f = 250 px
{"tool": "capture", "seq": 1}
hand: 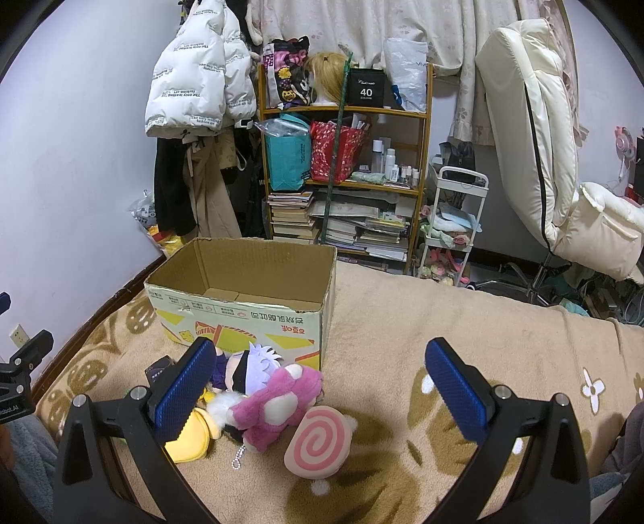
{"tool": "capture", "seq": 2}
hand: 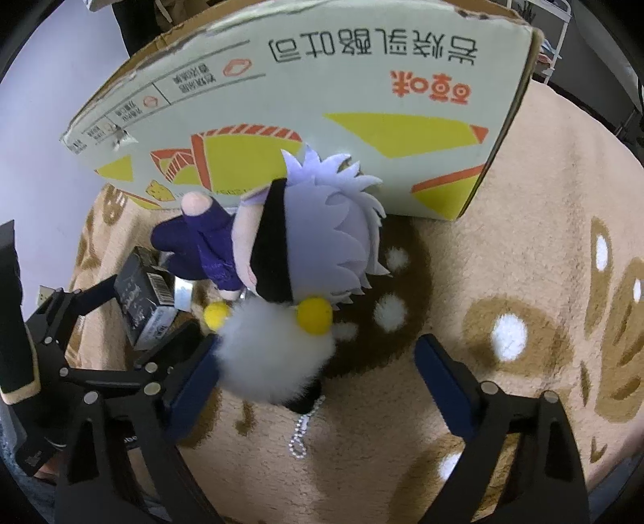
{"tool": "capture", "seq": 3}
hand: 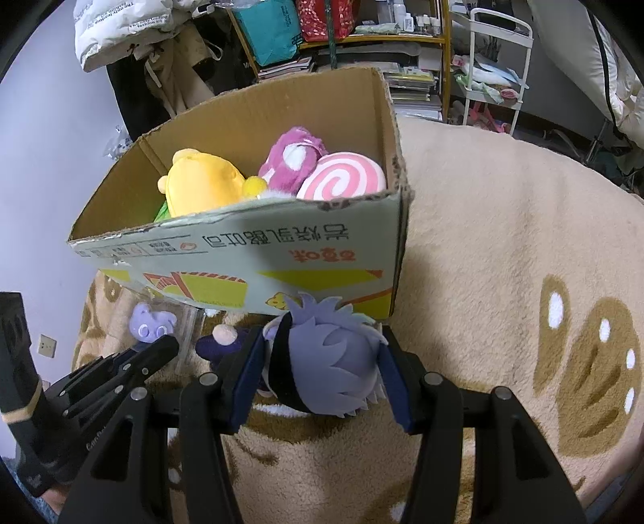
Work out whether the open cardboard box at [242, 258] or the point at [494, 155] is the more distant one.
the point at [494, 155]
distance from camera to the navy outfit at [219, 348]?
119 millimetres
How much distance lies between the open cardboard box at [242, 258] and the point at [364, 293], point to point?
61 millimetres
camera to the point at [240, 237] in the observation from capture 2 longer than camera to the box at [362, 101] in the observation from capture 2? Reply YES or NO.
YES
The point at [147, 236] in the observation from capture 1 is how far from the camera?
1073 millimetres
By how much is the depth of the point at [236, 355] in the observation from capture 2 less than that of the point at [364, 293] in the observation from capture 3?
28 millimetres
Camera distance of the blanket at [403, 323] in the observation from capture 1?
381 millimetres
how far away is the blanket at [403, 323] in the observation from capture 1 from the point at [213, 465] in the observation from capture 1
343 millimetres
